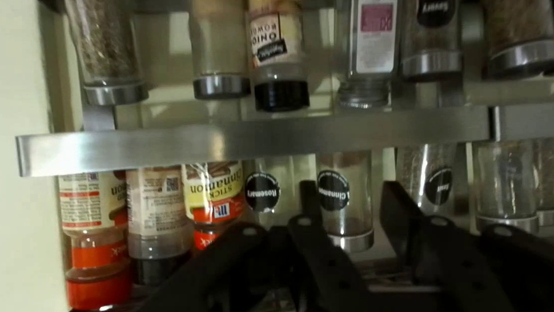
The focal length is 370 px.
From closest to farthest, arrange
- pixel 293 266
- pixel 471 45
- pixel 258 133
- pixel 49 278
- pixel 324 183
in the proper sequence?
1. pixel 293 266
2. pixel 258 133
3. pixel 324 183
4. pixel 49 278
5. pixel 471 45

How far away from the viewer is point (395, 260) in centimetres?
33.0

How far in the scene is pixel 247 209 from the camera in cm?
27.7

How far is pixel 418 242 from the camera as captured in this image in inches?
4.86

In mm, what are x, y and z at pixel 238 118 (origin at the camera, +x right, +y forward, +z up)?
(-33, 318, 32)

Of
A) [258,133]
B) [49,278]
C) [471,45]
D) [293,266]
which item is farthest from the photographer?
[471,45]

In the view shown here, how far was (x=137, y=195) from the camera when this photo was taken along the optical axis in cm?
26.6

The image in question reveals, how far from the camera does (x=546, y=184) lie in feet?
0.983

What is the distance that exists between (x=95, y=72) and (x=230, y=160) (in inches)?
4.62

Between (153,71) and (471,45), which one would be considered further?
(471,45)

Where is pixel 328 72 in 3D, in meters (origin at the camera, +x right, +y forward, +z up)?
(0.046, 0.328, 0.074)

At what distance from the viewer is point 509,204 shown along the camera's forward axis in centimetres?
28.6

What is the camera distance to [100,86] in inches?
10.31

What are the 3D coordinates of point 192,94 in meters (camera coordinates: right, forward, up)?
(-0.071, 0.312, 0.051)

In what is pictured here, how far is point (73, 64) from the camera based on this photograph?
297 mm

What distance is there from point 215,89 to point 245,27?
0.056 m

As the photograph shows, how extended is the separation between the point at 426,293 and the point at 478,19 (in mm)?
324

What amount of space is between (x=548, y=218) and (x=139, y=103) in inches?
13.83

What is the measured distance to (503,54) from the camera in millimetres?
267

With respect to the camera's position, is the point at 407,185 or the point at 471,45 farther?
the point at 471,45

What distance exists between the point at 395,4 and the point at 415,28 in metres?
0.024

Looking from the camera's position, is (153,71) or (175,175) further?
(153,71)

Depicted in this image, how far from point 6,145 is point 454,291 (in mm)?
314
